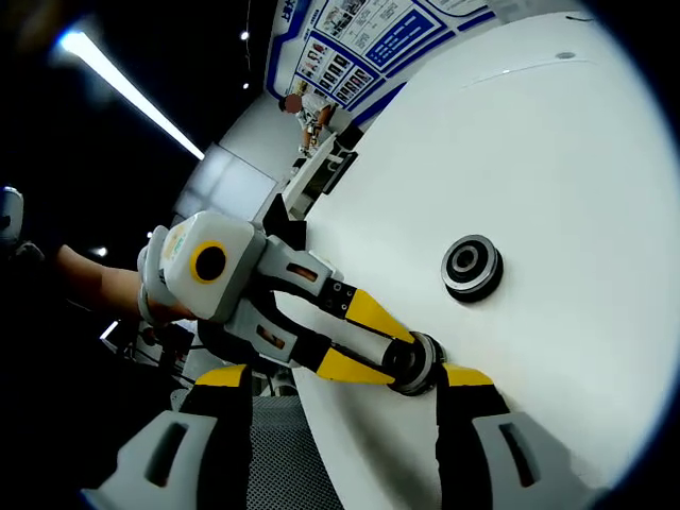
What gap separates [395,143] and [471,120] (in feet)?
0.632

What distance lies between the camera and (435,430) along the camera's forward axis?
0.325 ft

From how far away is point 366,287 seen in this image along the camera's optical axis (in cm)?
24.1

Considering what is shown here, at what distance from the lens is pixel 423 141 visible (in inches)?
11.99

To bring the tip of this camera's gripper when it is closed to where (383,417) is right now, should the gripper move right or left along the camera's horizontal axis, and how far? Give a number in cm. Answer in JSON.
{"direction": "right", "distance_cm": 2.4}

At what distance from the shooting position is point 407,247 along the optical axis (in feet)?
0.714

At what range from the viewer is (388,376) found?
123mm

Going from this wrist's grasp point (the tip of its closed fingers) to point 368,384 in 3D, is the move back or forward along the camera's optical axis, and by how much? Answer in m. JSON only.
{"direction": "forward", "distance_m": 0.040}

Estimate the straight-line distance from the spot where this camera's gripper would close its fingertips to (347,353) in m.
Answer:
0.012

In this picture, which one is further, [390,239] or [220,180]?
[220,180]

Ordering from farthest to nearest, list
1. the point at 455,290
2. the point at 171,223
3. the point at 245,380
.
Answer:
1. the point at 171,223
2. the point at 455,290
3. the point at 245,380

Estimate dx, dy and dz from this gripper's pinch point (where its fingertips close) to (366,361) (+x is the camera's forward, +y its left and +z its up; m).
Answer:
(0.008, -0.010, -0.001)

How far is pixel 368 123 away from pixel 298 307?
324.1cm

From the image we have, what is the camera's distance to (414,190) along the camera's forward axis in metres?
0.257

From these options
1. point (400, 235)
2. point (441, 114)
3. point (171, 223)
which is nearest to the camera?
point (400, 235)

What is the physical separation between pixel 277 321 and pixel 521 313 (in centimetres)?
15.7

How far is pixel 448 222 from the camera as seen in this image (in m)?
0.184

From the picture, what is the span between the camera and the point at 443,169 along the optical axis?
0.748 feet

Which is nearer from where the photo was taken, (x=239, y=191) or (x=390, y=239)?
(x=390, y=239)

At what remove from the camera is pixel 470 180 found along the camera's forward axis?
18.4cm

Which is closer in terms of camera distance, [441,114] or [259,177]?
[441,114]

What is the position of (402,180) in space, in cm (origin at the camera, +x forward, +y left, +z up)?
(29.7, -8.2, 11.9)

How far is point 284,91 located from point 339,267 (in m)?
4.243

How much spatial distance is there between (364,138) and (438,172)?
0.521 m

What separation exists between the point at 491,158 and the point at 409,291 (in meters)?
0.156

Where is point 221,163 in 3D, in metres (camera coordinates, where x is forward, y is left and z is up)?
(3.461, 2.300, 1.886)

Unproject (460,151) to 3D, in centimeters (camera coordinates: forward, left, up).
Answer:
(21.6, -13.7, 13.2)
